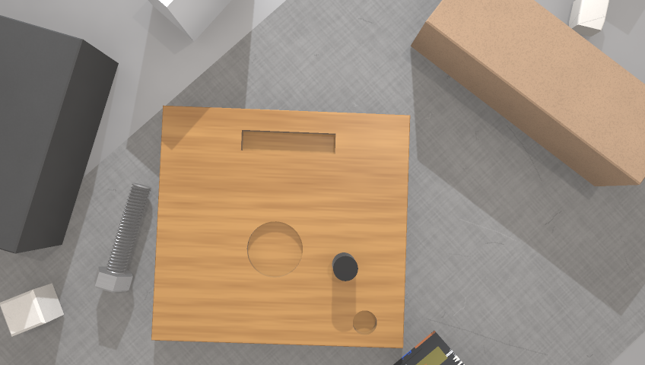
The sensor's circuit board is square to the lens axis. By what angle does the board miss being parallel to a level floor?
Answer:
2°
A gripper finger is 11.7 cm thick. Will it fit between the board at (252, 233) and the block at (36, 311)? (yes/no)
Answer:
No
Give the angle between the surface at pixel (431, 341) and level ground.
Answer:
90°
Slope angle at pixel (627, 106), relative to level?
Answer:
0°
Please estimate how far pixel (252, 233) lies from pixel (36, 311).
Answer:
13.0 cm
